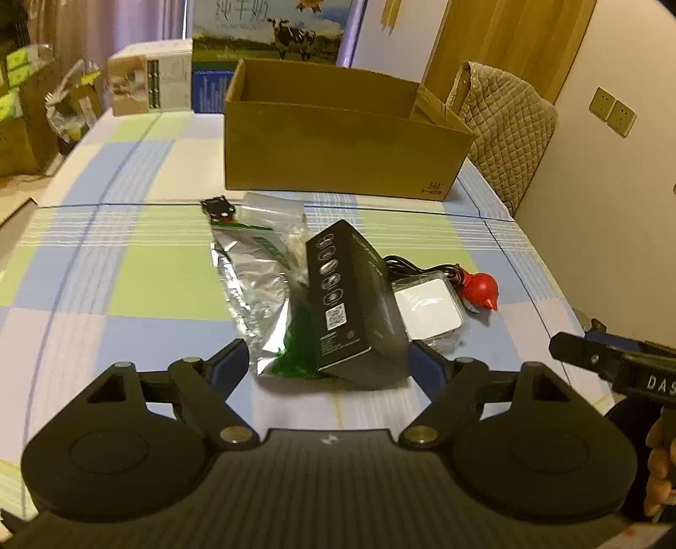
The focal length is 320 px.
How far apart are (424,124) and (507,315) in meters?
0.264

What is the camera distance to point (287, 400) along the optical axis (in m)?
0.242

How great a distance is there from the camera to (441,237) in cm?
42.4

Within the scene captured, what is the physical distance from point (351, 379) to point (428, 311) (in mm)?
108

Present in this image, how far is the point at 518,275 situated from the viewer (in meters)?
0.406

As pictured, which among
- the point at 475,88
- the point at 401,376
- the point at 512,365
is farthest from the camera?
the point at 475,88

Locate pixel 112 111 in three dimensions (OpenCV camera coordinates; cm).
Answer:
(-44.9, -32.2, 47.8)

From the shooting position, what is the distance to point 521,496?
0.119 feet

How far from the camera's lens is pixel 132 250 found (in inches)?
12.14

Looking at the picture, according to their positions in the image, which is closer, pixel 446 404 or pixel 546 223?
pixel 446 404

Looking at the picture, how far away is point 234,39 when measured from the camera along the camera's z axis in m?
0.432

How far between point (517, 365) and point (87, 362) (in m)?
0.445

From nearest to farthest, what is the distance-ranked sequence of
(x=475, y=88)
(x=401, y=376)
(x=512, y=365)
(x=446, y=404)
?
(x=446, y=404) < (x=401, y=376) < (x=512, y=365) < (x=475, y=88)

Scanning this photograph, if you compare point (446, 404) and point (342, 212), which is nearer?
point (446, 404)

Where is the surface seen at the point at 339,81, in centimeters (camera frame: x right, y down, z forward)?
(1.8, -32.9, 49.1)

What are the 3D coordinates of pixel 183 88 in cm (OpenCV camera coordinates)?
(-28.3, -34.6, 49.3)

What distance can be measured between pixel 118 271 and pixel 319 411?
0.827 ft

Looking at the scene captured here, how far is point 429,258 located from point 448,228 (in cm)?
8.3

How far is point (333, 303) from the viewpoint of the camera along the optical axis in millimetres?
232

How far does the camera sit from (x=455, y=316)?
28.2cm

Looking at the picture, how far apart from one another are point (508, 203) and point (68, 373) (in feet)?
3.950

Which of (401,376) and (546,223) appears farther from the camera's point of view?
(546,223)

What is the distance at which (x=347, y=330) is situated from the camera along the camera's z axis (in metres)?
0.212
